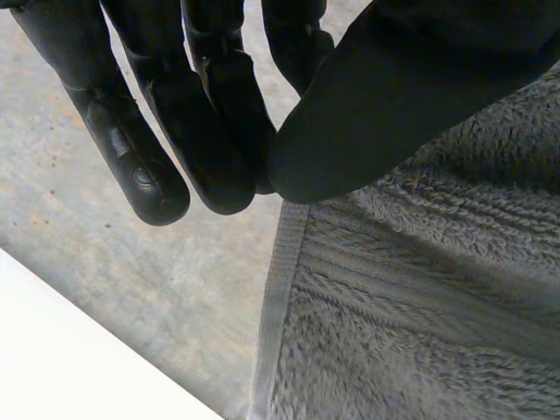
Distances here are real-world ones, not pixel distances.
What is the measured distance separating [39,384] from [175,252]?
0.845 ft

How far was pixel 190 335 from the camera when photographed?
0.641 meters

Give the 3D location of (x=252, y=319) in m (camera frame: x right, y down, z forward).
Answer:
(-0.042, 0.166, 0.646)

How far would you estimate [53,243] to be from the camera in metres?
0.624

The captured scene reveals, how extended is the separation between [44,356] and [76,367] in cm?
4.7

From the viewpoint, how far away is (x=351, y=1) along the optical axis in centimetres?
62.9

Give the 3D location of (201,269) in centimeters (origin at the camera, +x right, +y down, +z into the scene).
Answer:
(-11.7, 8.9, 63.7)

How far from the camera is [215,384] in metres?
0.648

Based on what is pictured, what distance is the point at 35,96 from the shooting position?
2.008 ft

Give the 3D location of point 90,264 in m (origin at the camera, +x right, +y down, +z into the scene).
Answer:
(-0.282, 0.082, 0.628)

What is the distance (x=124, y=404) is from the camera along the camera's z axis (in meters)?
0.603

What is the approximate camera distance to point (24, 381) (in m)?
0.573

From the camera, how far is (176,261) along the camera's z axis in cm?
63.4

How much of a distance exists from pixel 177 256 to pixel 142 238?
5.7cm

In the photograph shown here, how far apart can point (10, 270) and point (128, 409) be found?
0.872 feet

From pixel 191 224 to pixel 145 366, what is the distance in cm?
22.4

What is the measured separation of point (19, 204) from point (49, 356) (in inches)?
8.87

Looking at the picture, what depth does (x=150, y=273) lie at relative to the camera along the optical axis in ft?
2.077
